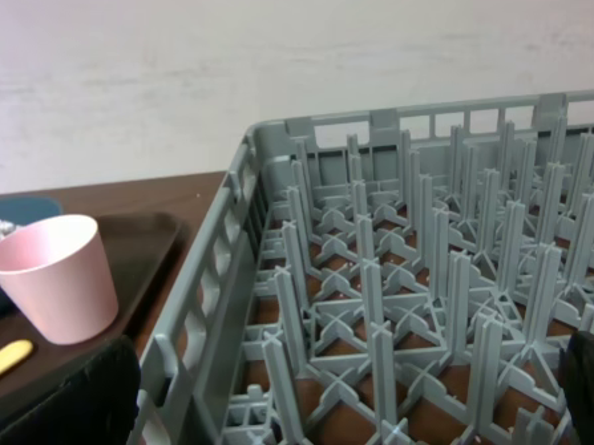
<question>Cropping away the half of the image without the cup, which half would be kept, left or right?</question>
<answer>left</answer>
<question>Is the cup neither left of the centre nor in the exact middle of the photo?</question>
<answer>no</answer>
